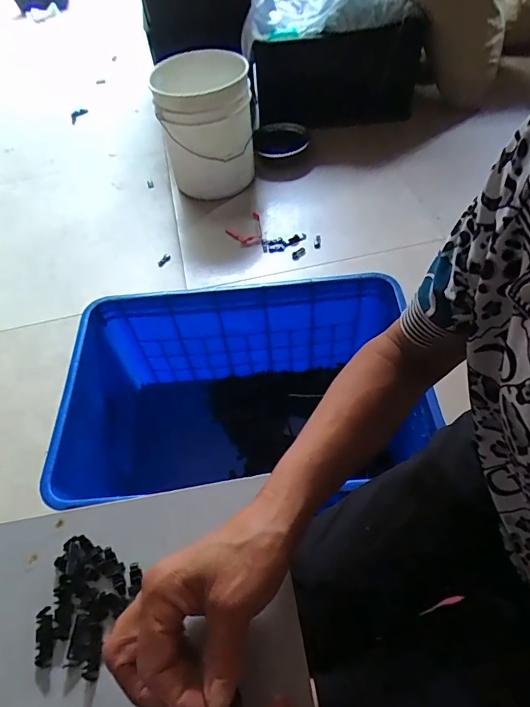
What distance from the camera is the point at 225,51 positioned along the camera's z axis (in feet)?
4.459

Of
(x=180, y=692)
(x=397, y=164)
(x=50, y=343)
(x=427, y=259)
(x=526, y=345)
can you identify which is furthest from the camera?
(x=397, y=164)

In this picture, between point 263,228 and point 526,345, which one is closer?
point 526,345

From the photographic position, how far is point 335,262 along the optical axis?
51.62 inches

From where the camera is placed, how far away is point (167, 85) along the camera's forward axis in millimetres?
1268

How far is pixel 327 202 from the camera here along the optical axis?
1451 millimetres

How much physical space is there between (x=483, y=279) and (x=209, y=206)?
4.882ft

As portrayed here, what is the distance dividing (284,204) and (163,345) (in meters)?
0.789

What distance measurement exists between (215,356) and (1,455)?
1.935 feet

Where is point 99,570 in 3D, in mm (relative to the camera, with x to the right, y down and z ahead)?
(-124, 161, 310)

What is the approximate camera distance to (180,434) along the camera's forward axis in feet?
3.097

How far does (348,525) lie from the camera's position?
1.301ft

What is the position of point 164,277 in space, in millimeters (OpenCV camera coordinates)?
(-323, -243, 1377)

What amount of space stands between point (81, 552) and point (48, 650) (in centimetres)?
6.3

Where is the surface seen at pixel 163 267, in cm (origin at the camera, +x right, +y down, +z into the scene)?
(-32.4, -27.4, 135.9)

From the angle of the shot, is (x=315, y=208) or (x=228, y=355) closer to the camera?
(x=228, y=355)

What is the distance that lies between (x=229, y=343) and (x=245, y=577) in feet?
2.431

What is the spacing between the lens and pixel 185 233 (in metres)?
1.477

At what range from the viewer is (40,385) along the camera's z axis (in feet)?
3.765

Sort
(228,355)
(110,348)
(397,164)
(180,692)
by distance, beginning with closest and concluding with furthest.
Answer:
(180,692) → (110,348) → (228,355) → (397,164)

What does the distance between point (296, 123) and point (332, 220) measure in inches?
21.28

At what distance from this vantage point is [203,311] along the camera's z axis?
86.0cm

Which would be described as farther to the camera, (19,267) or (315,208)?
(315,208)
